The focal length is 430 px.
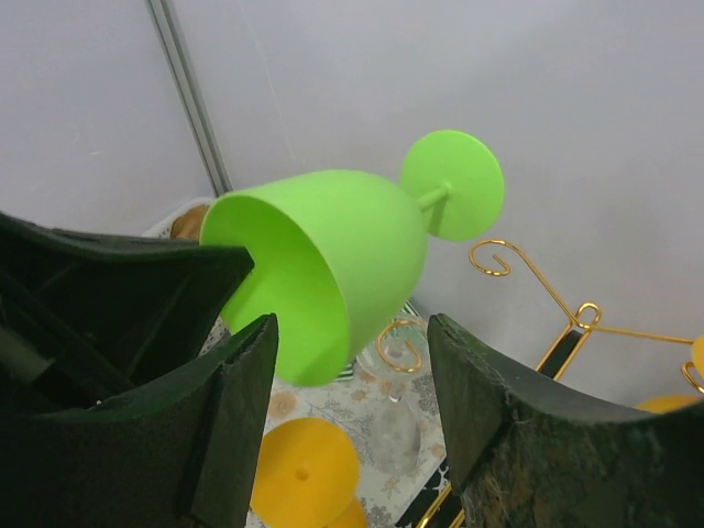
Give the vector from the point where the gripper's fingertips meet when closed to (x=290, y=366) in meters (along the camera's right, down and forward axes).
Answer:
(-0.028, 0.024, 0.039)

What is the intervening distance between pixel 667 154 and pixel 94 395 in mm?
447

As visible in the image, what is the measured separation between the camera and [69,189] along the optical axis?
69.4cm

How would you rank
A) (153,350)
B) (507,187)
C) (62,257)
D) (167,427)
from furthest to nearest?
(507,187) → (153,350) → (62,257) → (167,427)

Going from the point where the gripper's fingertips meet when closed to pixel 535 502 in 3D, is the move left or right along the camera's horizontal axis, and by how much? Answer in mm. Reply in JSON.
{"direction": "right", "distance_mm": 29}

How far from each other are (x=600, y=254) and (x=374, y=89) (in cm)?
32.3

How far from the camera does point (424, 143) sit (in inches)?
10.95

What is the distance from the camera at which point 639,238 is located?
1.406 ft

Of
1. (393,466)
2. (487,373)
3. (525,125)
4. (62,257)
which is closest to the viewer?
(487,373)

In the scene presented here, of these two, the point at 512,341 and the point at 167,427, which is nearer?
the point at 167,427

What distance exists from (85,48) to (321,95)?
1.205ft

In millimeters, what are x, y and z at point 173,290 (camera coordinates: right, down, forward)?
(-70, 8, 165)

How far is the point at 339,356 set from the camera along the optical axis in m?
0.180

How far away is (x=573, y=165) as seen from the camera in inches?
16.84

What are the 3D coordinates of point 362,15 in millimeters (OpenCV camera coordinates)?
(7, -282, 476)

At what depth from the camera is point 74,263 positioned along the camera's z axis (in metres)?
0.127

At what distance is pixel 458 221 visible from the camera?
0.283m

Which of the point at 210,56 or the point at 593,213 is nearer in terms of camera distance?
the point at 593,213

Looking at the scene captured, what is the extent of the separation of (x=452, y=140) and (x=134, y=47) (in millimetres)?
645

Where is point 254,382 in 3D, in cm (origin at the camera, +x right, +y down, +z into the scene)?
(-2.7, 3.1, 11.7)

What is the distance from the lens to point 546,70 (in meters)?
0.393

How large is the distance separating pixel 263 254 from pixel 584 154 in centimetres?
35.5

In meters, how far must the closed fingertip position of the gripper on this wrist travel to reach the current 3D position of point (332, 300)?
0.071

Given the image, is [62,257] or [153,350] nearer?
[62,257]

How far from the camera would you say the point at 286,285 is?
8.38 inches

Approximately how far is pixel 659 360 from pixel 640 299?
9.0 cm

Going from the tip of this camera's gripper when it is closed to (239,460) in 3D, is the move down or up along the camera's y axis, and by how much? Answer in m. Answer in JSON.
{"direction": "down", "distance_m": 0.027}
